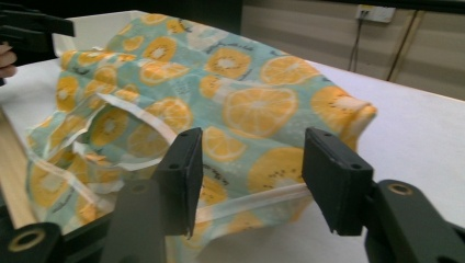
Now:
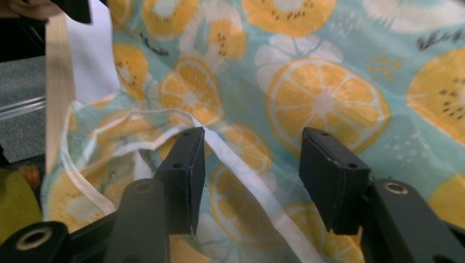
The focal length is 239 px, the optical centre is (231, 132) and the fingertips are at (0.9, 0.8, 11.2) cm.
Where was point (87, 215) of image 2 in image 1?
[56, 185]
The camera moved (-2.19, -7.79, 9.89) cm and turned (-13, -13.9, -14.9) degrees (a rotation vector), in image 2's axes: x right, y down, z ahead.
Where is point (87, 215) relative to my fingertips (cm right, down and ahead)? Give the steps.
Same point in image 1: (56, 185)
Lens distortion: small
Without the rotation = (56, 185) rotated by (13, 13.9, 14.9) degrees = (133, 94)
Parallax in y = 94 - 215 = -121 px
Pixels from centre = 94 - 132 = -38 px
Depth = (focal length × move down - pixels from centre × move ahead) / parallax = (239 × (-7.79) - (-38) × 9.89) / (-121) = (-1861.81 - (-375.82)) / (-121) = -1485.99 / (-121) = 12.3 cm
Right of the camera ≈ -7.6 cm
Down from the camera ≈ 4.3 cm
Offset = (right, down, depth) - fingertips = (-7.6, 4.3, 12.3) - (0.9, 0.8, 11.2) = (-8.5, 3.5, 1.1) cm
Is that point where the fingertips would close? no
